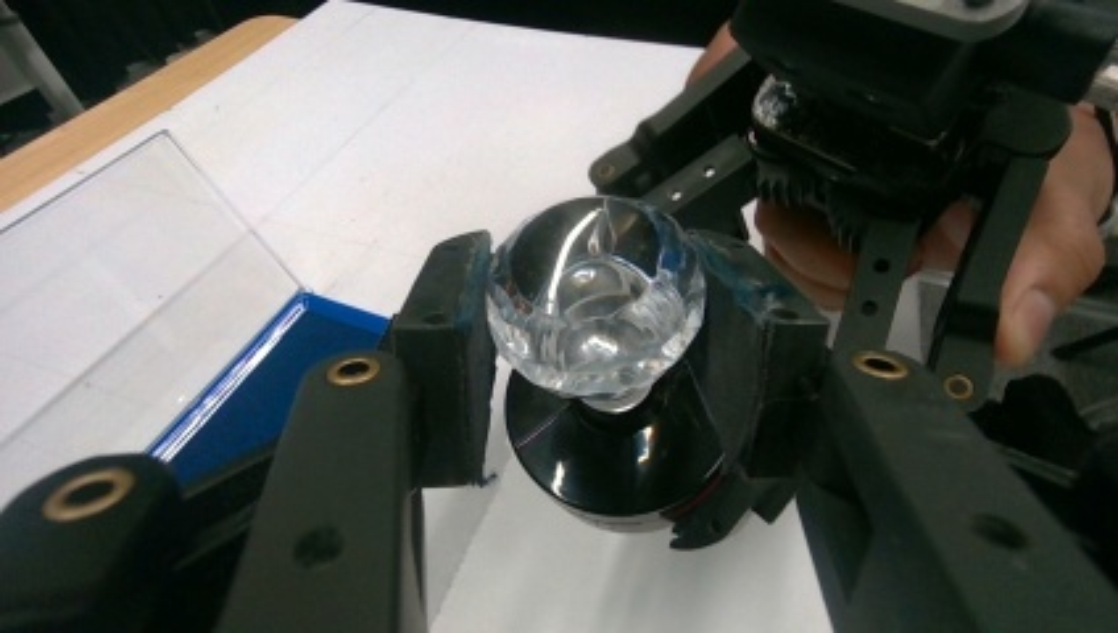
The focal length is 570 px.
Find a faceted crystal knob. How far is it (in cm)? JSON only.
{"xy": [594, 294], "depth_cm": 9.1}
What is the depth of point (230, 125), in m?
0.391
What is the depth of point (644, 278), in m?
0.091
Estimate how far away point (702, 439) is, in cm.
11.7
